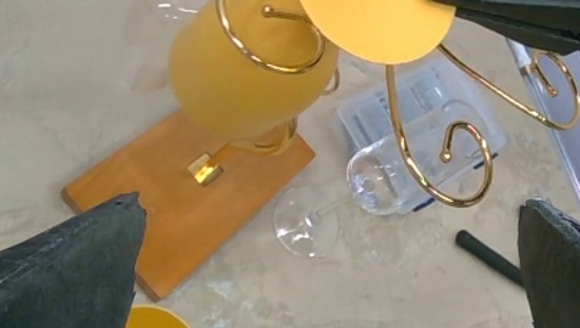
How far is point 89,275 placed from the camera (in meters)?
0.123

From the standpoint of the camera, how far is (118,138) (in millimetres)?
577

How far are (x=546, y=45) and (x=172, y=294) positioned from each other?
39.3 cm

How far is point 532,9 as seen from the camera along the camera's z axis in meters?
0.233

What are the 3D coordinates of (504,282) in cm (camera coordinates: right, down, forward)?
(25.7, 14.2, 72.2)

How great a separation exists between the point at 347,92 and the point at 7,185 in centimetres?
36.2

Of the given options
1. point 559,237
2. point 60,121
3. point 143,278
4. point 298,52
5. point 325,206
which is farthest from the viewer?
point 325,206

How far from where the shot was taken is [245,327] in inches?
22.42

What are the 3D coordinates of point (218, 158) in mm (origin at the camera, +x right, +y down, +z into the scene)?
(-65, -6, 588)

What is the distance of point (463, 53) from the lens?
0.837 metres

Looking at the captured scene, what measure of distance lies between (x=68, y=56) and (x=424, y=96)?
395mm

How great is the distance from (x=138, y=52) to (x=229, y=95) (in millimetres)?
320

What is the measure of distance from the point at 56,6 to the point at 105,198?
199mm

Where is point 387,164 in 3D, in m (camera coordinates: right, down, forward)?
(0.107, 0.000, 0.665)

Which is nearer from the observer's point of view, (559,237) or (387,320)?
(559,237)

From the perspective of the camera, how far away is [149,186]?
553 millimetres

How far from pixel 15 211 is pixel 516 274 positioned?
53.4 cm

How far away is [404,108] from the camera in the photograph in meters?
0.711

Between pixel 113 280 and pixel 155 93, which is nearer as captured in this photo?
pixel 113 280

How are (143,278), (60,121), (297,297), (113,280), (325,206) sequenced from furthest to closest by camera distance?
(325,206), (297,297), (60,121), (143,278), (113,280)

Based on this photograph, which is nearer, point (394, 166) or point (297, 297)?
point (297, 297)

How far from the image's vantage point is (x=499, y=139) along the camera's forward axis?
74.2 centimetres

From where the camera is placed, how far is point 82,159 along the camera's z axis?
55.7cm
